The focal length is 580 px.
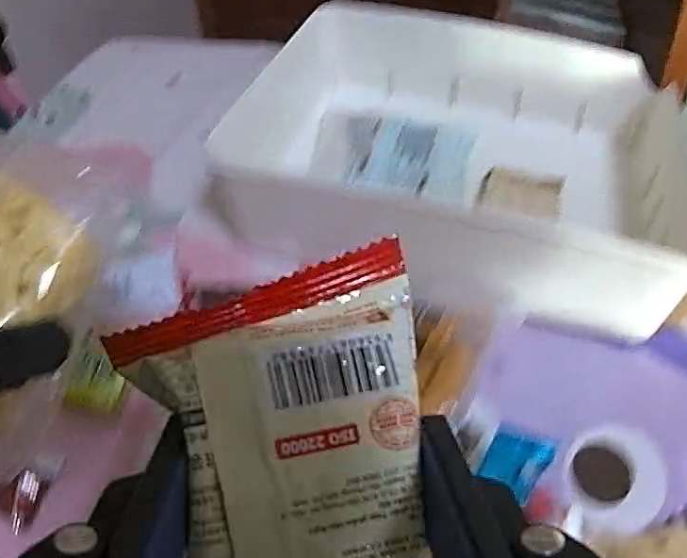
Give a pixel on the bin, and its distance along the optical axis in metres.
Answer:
[456, 235], 0.319 metres

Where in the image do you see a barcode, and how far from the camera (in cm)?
(332, 372), 10.8 cm

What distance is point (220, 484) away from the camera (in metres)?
0.100

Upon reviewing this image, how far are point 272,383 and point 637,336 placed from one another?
0.311m

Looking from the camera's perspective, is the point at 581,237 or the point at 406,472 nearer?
the point at 406,472

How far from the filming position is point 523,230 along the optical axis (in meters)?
0.299

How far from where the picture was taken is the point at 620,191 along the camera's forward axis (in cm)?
44.4

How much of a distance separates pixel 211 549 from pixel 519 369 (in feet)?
0.899

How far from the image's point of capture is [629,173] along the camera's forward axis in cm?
45.3

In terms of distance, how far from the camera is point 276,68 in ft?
1.357

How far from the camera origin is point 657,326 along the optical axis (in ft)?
1.080

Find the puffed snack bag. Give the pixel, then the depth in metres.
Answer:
(4, 263), 0.158 metres

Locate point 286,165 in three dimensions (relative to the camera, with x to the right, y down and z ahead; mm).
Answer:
(-46, -91, 457)

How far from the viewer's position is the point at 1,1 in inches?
36.70

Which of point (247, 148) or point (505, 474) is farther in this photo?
point (247, 148)

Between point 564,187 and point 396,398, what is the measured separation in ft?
1.290

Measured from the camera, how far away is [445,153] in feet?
1.410

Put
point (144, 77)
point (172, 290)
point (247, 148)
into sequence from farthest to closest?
point (144, 77) > point (247, 148) > point (172, 290)

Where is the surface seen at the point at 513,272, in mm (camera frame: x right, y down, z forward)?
(99, -4, 328)

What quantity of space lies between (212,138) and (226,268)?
94 mm
